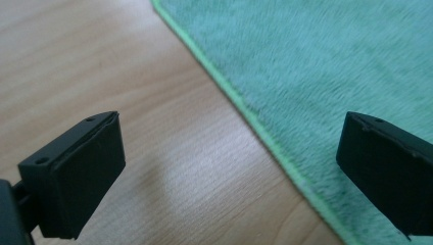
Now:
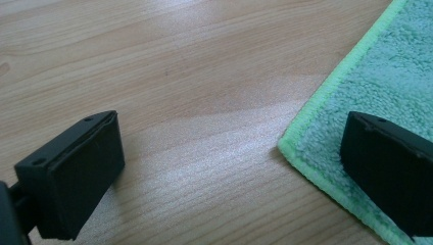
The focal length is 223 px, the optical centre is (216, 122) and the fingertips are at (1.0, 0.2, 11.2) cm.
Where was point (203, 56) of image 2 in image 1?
[129, 47]
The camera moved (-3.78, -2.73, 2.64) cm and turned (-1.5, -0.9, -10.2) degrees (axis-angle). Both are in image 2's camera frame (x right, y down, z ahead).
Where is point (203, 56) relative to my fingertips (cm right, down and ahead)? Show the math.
Match in image 1: (129, 47)
Lens distortion: small
Corrected for the turn = (129, 47) rotated by (1.5, 0.9, 10.2) degrees = (147, 27)
Disparity in x = 147 - 203 = -56 px
Pixels from centre = 147 - 216 = -69 px
Depth = (focal length × move right - pixels from centre × move ahead) / disparity = (223 × (-3.78) - (-69) × 2.64) / (-56) = (-842.94 - (-182.16)) / (-56) = -660.78 / (-56) = 11.8 cm
Right of the camera = (x - centre x) × depth / focal length = (203 - 216) × 11.8 / 223 = -0.7 cm
Down from the camera = (y - centre y) × depth / focal length = (56 - 122) × 11.8 / 223 = -3.5 cm
Offset = (right, down, depth) - fingertips = (-0.7, -3.5, 11.8) - (1.0, 0.2, 11.2) = (-1.7, -3.7, 0.6) cm
Between the fingers? no
